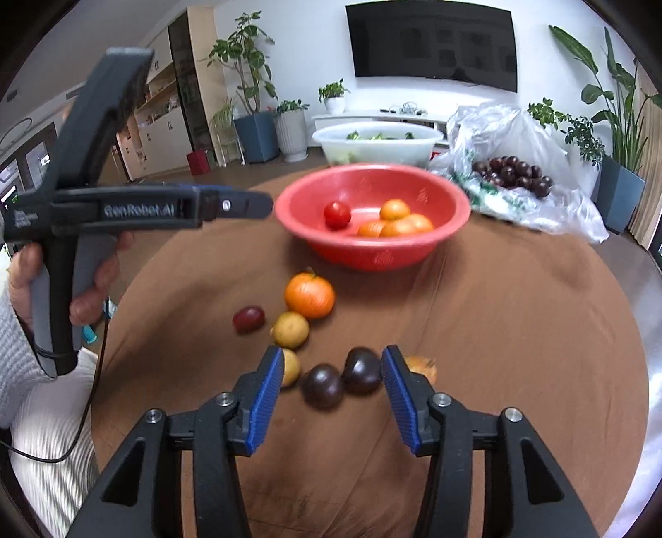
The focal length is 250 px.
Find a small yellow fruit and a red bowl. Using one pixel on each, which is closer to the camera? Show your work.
Small yellow fruit: pixel (290, 329), depth: about 17.6 cm
Red bowl: pixel (364, 187), depth: about 31.6 cm
Comparison: 17.6 < 31.6
Closer to the camera: small yellow fruit
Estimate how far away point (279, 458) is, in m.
0.128
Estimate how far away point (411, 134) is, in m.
0.440
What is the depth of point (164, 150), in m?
2.873
